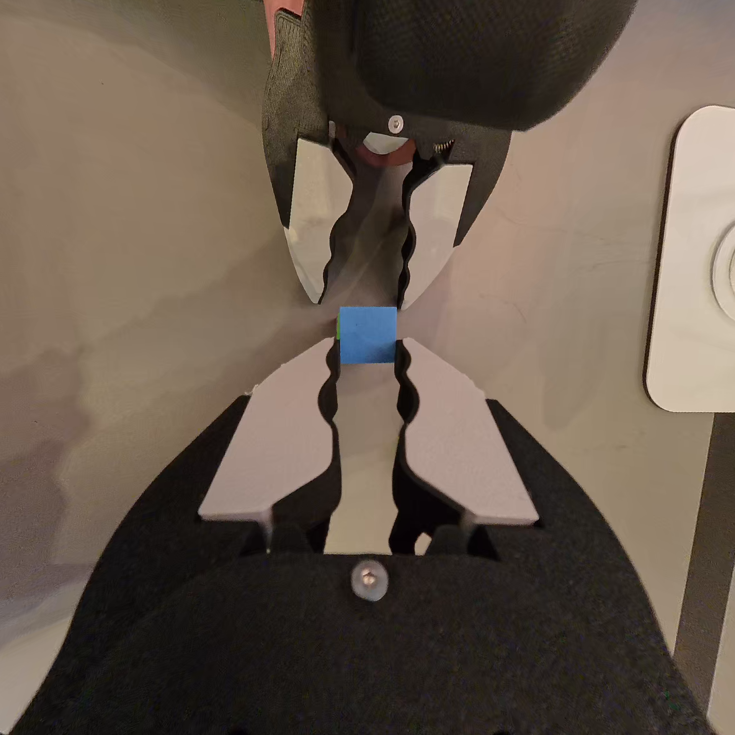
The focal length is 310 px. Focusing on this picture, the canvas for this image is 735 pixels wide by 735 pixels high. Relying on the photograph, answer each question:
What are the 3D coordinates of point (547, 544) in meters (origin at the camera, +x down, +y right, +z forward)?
(0.033, 0.034, 0.058)

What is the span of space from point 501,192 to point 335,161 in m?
0.141

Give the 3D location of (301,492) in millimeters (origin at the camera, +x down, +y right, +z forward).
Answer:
(27, -14, 66)

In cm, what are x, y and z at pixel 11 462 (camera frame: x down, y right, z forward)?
(5.9, -22.2, 19.3)

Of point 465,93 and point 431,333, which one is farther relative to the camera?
point 431,333

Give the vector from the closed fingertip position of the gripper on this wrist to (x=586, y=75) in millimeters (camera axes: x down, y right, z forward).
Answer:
(-37, 35, -93)

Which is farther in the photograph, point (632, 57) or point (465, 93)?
point (632, 57)

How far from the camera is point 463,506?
0.064 meters

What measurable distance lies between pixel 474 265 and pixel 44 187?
27.0 cm

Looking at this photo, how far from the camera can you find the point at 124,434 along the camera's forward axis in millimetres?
200

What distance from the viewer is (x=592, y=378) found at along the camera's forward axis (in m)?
0.239

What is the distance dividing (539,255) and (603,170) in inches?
3.04

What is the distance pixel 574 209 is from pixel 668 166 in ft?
0.268

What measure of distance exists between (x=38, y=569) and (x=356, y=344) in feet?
0.856

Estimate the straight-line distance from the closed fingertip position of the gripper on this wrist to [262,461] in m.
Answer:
0.081

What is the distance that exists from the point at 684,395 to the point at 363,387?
0.258 meters

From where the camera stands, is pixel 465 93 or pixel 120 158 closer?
pixel 465 93

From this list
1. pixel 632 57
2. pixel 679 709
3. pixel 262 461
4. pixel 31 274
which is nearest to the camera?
pixel 679 709

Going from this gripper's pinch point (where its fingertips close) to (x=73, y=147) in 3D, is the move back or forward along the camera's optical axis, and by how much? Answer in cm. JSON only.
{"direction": "forward", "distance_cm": 3.8}

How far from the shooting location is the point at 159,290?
0.195m

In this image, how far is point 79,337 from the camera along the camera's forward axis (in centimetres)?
19.1

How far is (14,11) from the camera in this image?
17.1 cm

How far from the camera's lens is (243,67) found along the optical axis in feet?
0.618

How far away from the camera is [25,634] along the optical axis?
20.3 cm

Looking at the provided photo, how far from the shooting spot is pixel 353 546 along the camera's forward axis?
22.8 cm

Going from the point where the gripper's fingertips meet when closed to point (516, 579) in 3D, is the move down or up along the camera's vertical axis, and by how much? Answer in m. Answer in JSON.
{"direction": "down", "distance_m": 0.045}

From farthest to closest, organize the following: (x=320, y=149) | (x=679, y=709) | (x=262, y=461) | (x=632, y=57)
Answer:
1. (x=632, y=57)
2. (x=320, y=149)
3. (x=262, y=461)
4. (x=679, y=709)
